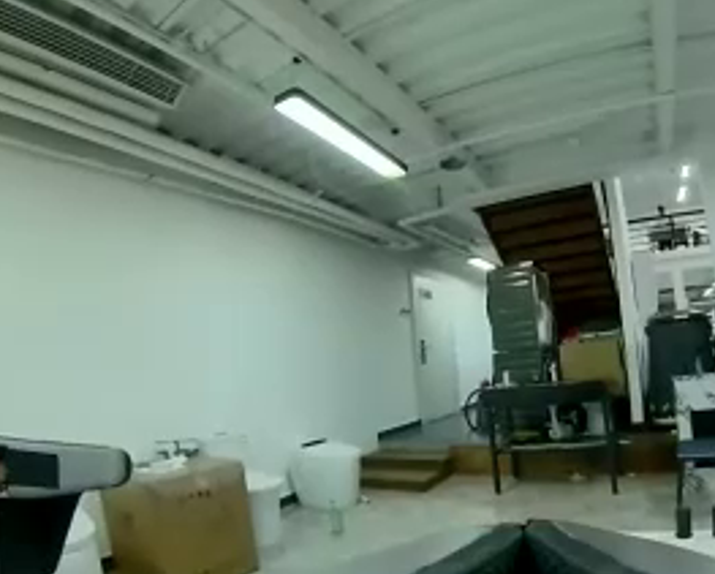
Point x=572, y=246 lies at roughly 12 ft from the camera.
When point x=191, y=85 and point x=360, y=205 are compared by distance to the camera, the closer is point x=191, y=85.
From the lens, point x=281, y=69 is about 8 ft away.
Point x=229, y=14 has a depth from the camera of 7 ft.
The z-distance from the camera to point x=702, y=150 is 8 ft.
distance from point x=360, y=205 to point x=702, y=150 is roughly 10 ft
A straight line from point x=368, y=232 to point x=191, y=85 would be 7 ft long.
